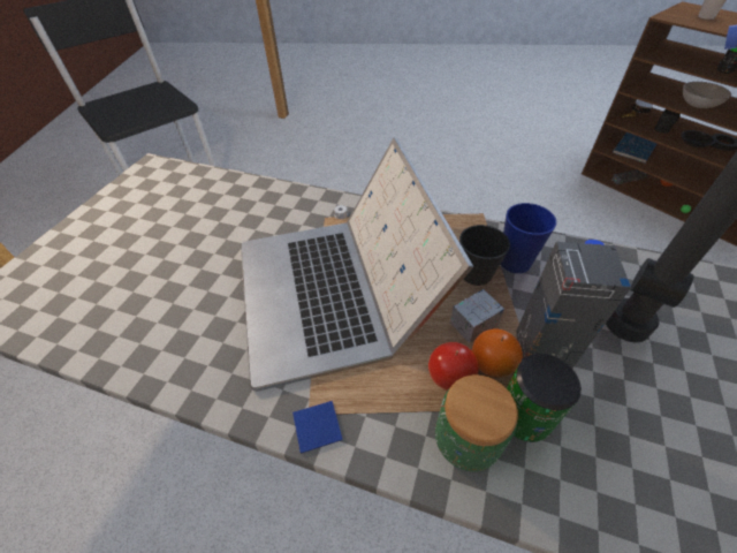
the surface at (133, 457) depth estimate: 1267 millimetres
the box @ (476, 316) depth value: 621 millimetres
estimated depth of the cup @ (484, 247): 733 millimetres
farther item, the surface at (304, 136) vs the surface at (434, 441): the surface at (304, 136)
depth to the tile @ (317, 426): 554 millimetres
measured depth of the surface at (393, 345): 618 millimetres
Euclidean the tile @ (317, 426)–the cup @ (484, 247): 423 millimetres
